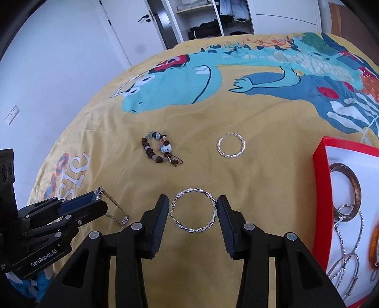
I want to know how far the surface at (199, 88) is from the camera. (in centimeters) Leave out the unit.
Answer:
31.6
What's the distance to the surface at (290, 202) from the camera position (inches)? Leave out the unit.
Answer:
5.1
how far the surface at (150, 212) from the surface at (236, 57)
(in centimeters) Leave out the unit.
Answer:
53.1
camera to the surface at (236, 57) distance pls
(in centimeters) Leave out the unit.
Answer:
39.7
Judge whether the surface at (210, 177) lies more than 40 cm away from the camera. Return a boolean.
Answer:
false
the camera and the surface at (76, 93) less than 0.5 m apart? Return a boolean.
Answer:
false
